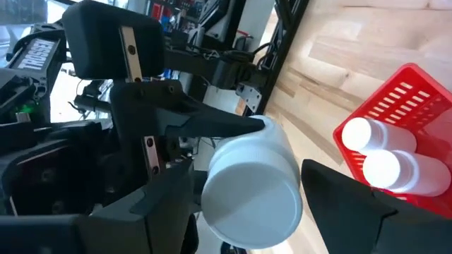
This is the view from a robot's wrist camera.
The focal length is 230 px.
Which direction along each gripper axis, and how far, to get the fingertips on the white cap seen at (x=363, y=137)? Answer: 12.9 cm to the right, then 3.2 cm down, then 12.1 cm forward.
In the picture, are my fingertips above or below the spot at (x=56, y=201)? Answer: Above.
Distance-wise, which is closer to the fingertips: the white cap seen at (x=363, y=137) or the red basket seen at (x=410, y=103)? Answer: The white cap.
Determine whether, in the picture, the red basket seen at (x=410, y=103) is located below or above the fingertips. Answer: Above.
